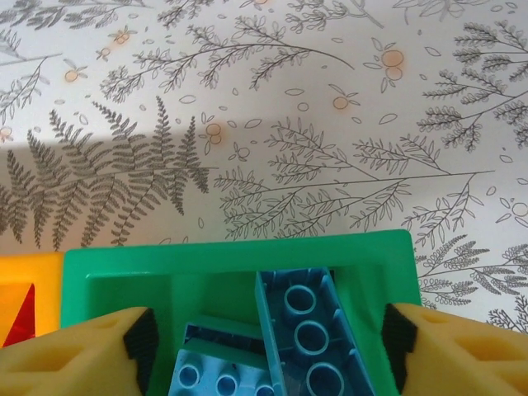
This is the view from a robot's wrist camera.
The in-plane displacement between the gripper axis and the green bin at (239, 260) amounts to 1.0 centimetres left and 0.6 centimetres up.
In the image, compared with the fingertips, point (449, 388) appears lower.
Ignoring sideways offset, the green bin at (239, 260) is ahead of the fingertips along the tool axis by 2.1 centimetres.
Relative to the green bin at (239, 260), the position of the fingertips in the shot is lower.
